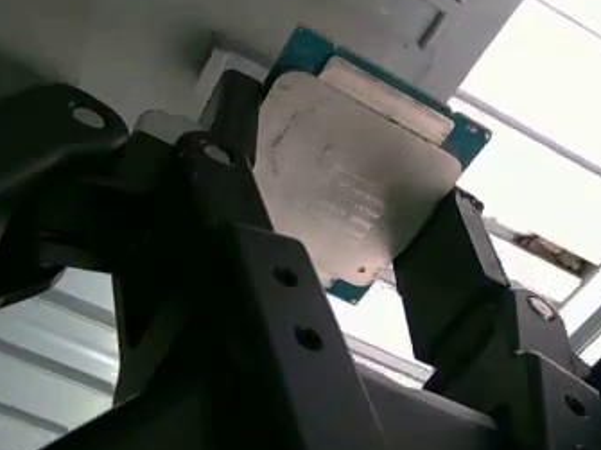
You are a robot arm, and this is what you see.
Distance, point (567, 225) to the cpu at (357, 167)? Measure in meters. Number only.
0.150
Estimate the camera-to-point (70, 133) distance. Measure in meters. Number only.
0.101
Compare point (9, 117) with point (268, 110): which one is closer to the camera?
point (9, 117)
